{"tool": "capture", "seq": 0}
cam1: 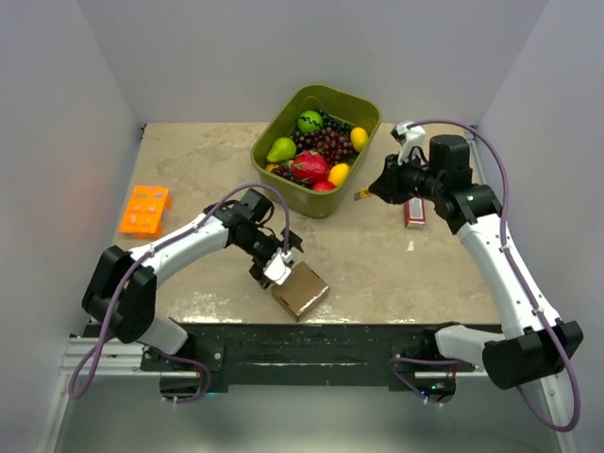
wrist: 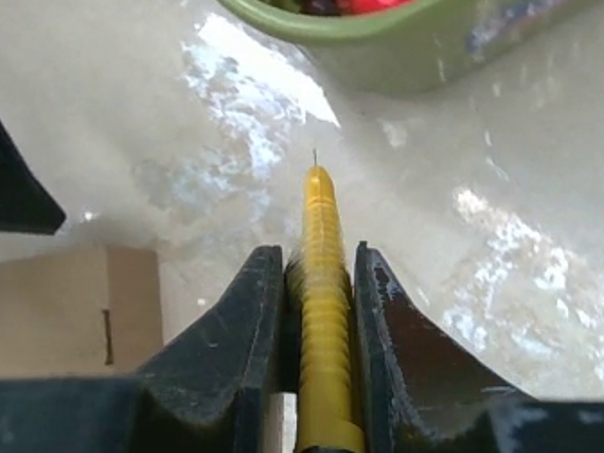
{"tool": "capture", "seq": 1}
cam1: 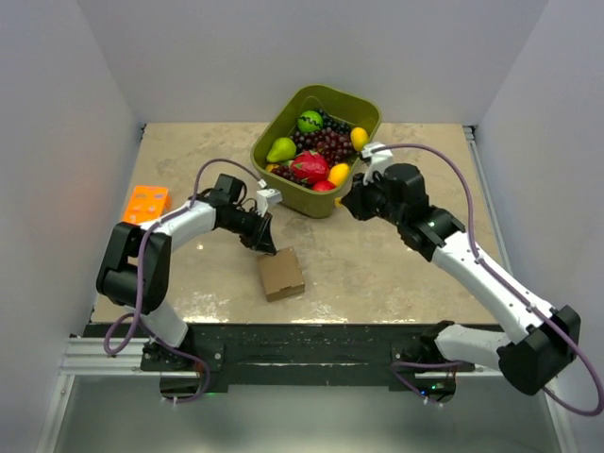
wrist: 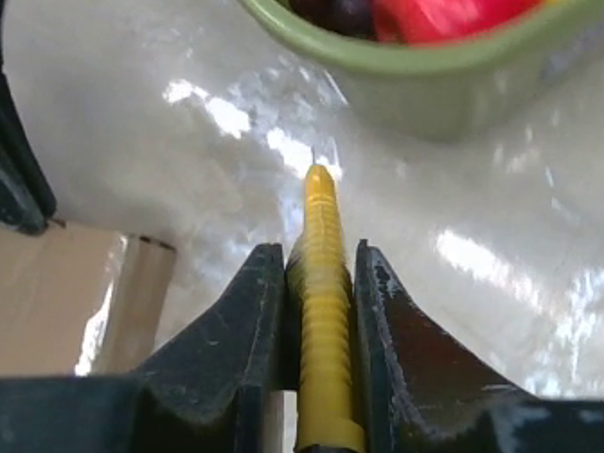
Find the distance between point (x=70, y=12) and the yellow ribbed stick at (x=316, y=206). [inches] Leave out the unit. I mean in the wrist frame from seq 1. 13.6
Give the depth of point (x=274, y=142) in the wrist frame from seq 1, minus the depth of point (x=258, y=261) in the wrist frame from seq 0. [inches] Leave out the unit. 10.2
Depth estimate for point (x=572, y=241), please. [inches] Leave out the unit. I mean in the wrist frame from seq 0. 15.4
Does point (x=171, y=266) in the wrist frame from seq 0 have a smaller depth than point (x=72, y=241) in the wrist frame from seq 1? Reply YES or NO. NO
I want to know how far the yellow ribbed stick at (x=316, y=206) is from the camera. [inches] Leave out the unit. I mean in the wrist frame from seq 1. 6.5
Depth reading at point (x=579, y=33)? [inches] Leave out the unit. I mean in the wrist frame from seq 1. 9.5
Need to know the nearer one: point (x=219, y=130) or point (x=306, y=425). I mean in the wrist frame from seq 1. point (x=306, y=425)
